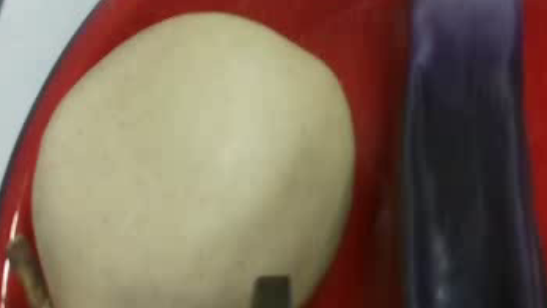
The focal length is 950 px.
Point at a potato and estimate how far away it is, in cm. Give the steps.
Pixel: (192, 173)
Edges: (44, 274), (343, 97)
Size in pixels = √((343 - 44)² + (274 - 97)²) = 347 px
True size ≈ 7.9 cm
Depth = focal length × true size / size in pixels = 950 × 7.9 / 347 = 21.6 cm
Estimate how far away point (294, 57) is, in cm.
22.1
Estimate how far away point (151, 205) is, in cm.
19.7
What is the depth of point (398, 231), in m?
0.22
